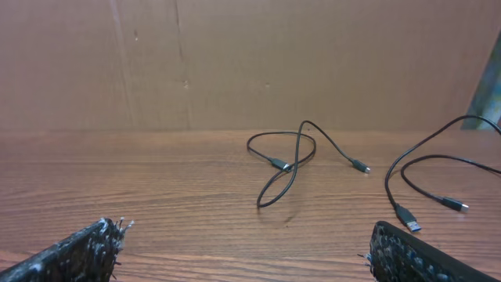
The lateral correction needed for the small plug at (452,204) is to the right.
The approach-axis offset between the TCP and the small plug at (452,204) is 8.8 inches.
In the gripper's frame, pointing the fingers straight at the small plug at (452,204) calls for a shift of 11.7 inches to the right and 6.5 inches down.
